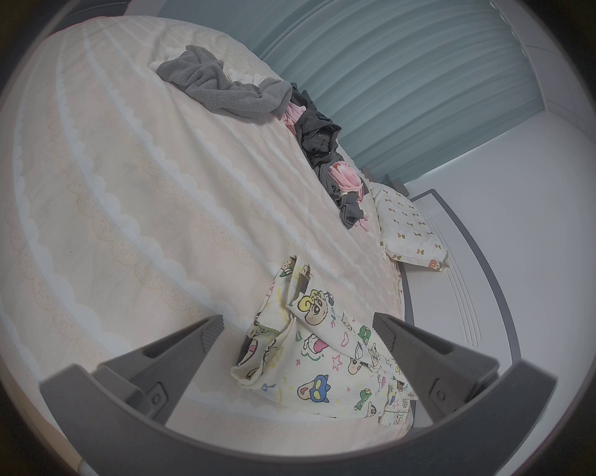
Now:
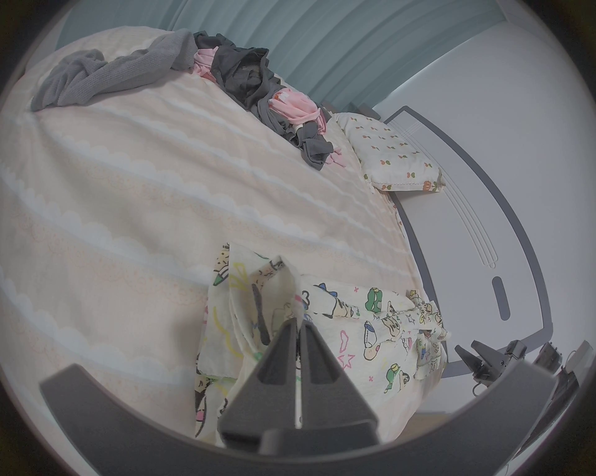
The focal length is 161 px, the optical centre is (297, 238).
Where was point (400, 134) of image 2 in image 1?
[422, 213]
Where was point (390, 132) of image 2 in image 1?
[413, 210]
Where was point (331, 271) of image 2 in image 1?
[340, 300]
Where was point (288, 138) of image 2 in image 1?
[334, 199]
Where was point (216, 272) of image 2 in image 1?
[282, 270]
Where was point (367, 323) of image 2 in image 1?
[356, 342]
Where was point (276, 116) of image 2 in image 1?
[331, 181]
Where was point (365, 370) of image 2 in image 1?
[346, 379]
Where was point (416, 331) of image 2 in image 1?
[390, 376]
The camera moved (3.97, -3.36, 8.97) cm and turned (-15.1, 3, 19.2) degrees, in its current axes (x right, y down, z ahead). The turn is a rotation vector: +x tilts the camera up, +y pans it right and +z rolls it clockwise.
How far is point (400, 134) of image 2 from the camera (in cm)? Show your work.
In image 1: (422, 213)
Lens distortion: too large to triangulate
Estimated depth ≈ 79.4 cm
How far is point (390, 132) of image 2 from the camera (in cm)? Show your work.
In image 1: (413, 210)
Lens distortion: too large to triangulate
Estimated depth ≈ 76.4 cm
